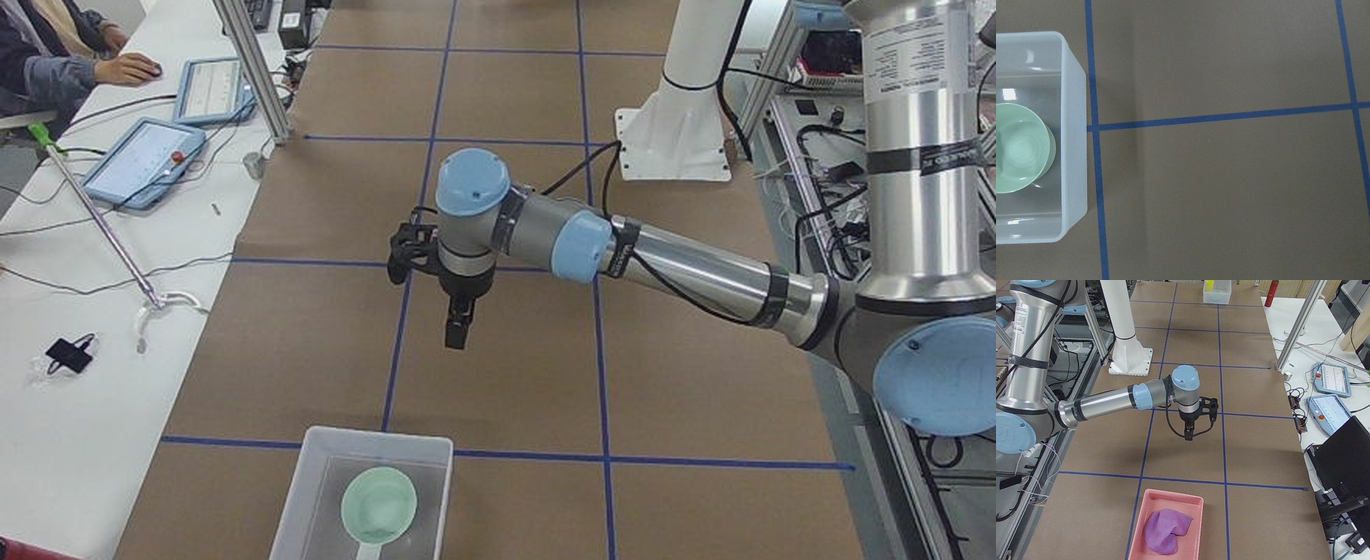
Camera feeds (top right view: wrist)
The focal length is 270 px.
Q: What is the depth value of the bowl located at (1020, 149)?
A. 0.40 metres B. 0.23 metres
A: A
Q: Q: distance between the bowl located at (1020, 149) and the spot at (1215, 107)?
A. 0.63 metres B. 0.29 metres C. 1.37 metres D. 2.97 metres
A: B
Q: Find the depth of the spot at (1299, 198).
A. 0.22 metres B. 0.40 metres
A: B
